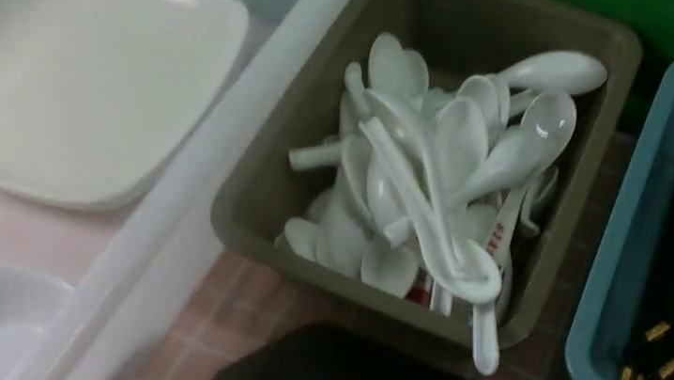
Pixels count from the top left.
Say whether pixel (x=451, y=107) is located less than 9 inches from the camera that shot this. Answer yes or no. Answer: No.
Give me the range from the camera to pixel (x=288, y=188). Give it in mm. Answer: Approximately 621 millimeters.
